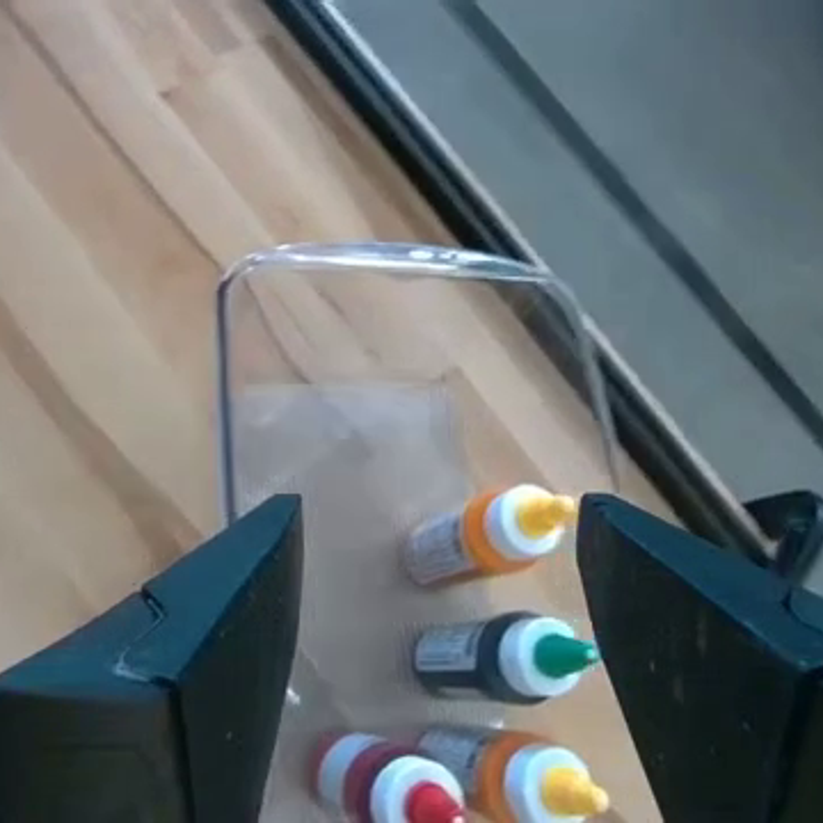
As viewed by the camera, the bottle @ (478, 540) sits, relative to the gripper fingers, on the right.
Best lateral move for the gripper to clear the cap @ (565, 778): left.
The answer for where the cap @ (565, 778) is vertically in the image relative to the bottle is down.
